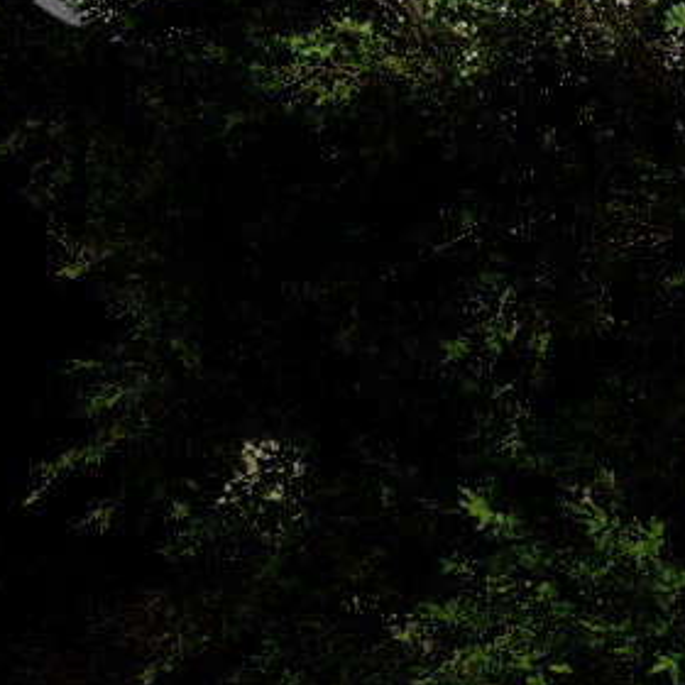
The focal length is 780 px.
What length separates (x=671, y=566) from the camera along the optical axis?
175 cm

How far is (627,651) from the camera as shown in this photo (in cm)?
187

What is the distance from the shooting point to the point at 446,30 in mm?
2787

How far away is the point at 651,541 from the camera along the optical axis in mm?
1750
